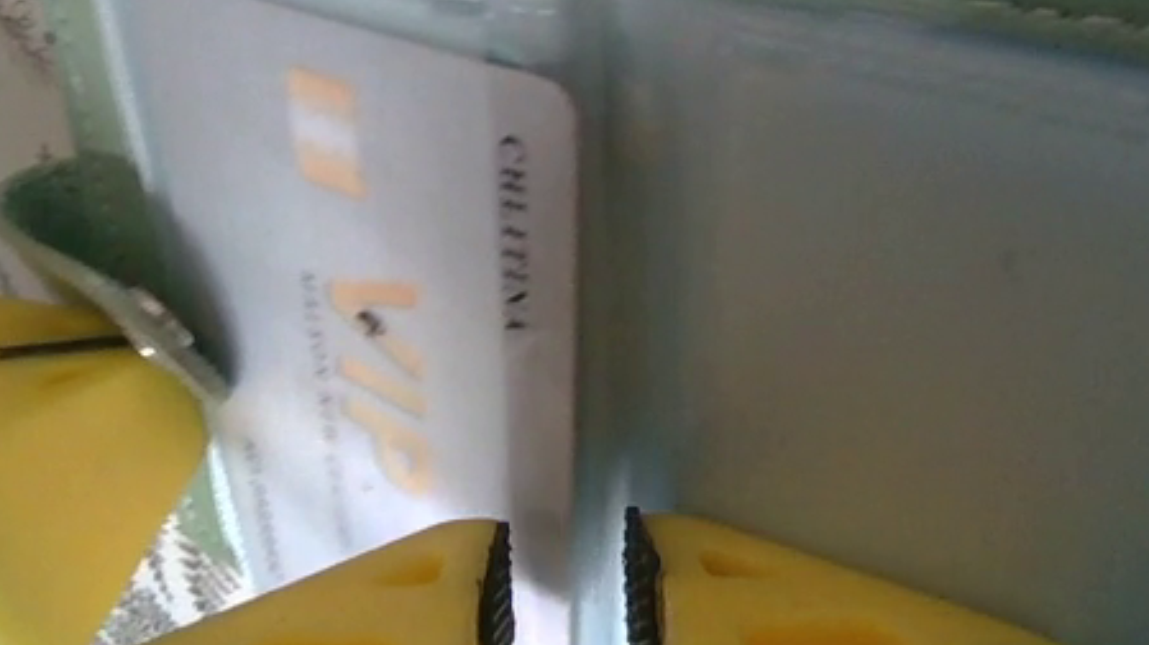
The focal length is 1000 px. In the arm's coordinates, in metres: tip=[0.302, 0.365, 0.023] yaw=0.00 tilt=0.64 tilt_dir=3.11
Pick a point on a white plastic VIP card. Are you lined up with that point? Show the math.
White plastic VIP card: pixel (359, 188)
Where the gripper would land if lowered straight down: (570, 561)
Gap right in the picture: about -0.022 m
Gap up in the picture: about 0.034 m
Picture right, in the arm's axes = (cos(yaw), sin(yaw)) = (cos(0.00), sin(0.00)) = (1.000, 0.000)
Picture up, in the arm's axes = (-sin(yaw), cos(yaw)) = (0.000, 1.000)
Move = gap right * picture right + gap up * picture up = -0.022 * (1.000, 0.000) + 0.034 * (0.000, 1.000) = (-0.022, 0.034) m
Goal = tip + move = (0.302, 0.365) + (-0.022, 0.034) = (0.280, 0.399) m
Distance to move = sqrt((-0.022)^2 + 0.034^2) = 0.040 m
Lined up (within 0.02 m)? 0.040 >= 0.02, so no
